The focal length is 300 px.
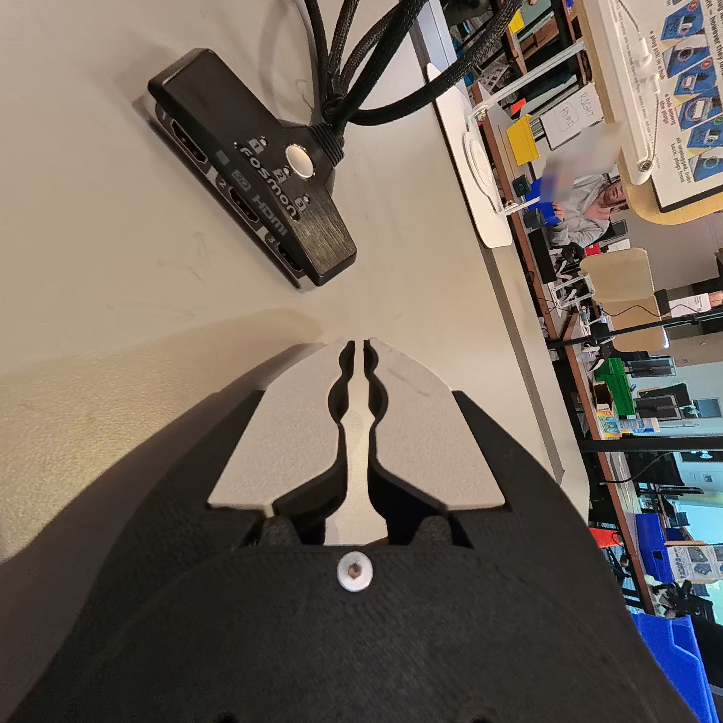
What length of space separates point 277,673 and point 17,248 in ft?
0.38

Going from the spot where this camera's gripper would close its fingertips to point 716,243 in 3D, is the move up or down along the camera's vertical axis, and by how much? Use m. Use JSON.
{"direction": "up", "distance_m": 1.626}

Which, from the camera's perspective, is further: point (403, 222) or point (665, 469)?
point (665, 469)

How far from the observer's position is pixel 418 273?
24.4cm

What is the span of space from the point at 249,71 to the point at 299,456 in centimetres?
19.4

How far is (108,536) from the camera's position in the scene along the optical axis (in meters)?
0.08

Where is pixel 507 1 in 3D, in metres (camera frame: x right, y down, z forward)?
(0.063, -0.156, 0.132)

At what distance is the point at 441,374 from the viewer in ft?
0.78

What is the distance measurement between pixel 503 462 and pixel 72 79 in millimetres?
175

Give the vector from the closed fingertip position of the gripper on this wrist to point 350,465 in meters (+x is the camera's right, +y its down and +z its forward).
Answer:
(-0.005, 0.060, 0.007)

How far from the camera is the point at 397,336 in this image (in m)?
0.20

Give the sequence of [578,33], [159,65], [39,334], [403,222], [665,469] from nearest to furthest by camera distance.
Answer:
1. [39,334]
2. [159,65]
3. [403,222]
4. [665,469]
5. [578,33]

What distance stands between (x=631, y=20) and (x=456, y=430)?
510mm

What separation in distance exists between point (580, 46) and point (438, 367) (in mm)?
454

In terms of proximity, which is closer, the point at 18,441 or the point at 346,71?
the point at 18,441

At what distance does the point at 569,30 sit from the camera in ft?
12.71

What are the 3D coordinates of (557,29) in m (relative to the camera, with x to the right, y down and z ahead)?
(2.550, -4.315, 3.939)

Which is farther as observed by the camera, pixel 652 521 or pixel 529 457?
pixel 652 521

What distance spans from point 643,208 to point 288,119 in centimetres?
43.2

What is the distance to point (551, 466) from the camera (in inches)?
15.94

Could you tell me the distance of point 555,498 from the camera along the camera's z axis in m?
0.07

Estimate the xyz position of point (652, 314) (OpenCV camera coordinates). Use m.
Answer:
(1.475, -0.236, 1.540)

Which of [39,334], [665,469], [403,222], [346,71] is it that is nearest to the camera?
[39,334]

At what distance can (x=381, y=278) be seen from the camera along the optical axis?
0.670 ft

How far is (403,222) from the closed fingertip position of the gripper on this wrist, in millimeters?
146

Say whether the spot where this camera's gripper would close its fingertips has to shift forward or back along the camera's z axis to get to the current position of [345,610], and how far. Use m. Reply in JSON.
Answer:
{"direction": "back", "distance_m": 0.099}

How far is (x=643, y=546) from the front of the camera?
1693 mm
